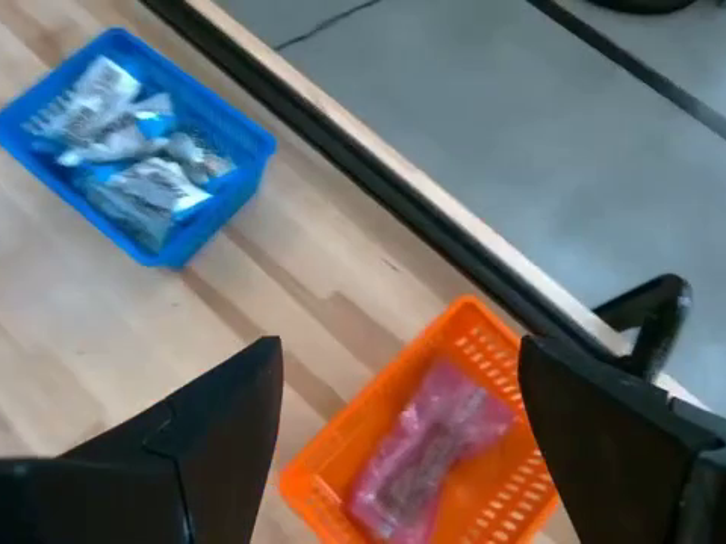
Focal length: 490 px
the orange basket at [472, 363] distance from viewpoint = 12.8 inches
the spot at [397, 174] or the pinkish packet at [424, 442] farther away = the spot at [397, 174]
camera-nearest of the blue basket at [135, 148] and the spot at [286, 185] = the blue basket at [135, 148]
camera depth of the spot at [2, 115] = 12.2 inches
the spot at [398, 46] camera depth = 60.1 inches
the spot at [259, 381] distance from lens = 3.3 inches
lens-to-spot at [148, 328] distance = 12.9 inches
